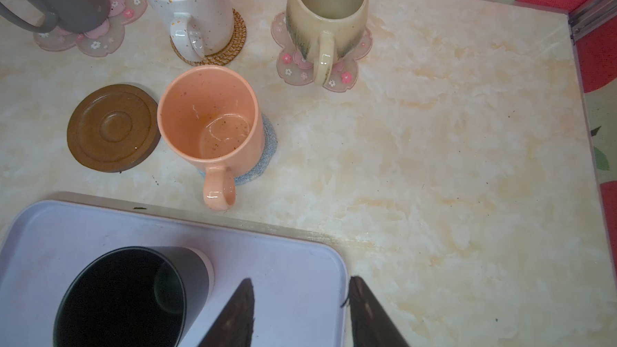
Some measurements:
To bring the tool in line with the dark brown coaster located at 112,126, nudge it left.
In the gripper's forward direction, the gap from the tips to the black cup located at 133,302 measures 8 centimetres.
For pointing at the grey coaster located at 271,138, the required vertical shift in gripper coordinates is down.
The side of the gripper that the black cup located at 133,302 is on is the left.
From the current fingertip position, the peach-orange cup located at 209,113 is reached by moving 11 centimetres to the left, 1 centimetre up and 21 centimetres forward.
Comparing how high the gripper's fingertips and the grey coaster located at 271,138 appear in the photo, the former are lower.
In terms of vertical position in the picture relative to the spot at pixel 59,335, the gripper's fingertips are further up.
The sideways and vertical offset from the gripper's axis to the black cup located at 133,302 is 16 centimetres to the left and 13 centimetres down.
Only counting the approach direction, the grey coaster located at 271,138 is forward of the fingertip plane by 22 centimetres.
